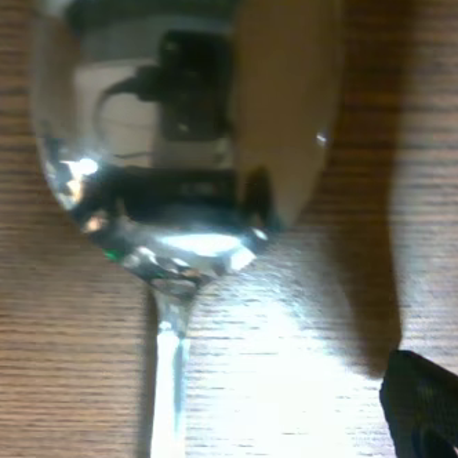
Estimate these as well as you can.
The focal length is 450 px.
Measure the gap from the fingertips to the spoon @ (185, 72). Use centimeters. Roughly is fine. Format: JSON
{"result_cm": 6}

